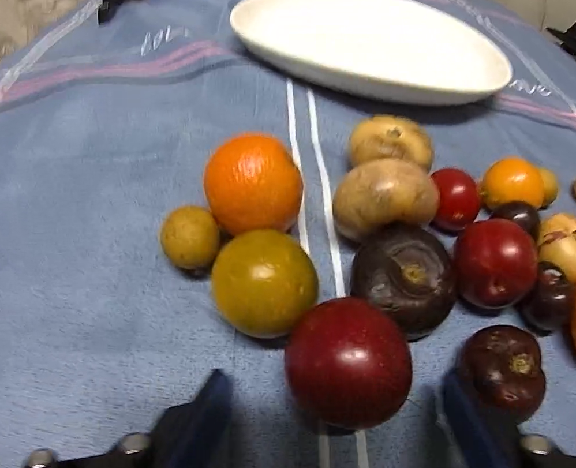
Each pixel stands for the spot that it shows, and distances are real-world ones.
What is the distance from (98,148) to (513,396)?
252 millimetres

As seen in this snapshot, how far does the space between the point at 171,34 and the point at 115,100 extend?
105mm

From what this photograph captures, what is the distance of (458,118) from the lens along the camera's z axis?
236 millimetres

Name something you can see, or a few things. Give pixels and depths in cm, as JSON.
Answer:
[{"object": "blue striped tablecloth", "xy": [45, 259], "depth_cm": 14.9}, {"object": "dark purple fruit", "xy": [503, 369], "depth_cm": 10.3}, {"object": "red plum", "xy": [348, 361], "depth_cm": 9.0}, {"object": "empty white oval plate", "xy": [369, 47], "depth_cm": 29.5}]

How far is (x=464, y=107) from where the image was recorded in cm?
24.8

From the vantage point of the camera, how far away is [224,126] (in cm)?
21.0

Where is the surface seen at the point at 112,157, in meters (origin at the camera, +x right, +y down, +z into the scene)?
(-0.107, -0.049, 0.194)

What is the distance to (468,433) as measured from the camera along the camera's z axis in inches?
2.97

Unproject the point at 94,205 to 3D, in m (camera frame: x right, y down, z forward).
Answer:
(-0.104, -0.018, 0.171)

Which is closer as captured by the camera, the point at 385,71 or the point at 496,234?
the point at 496,234

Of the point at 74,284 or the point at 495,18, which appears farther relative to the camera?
the point at 495,18

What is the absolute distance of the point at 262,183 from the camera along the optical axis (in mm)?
134

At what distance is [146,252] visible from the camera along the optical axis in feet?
0.503

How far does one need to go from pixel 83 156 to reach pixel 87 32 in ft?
0.984

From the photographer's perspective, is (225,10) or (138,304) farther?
(225,10)

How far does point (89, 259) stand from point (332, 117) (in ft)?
0.531

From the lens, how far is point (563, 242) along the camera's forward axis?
13.5cm

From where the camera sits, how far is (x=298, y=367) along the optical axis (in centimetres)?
9.6
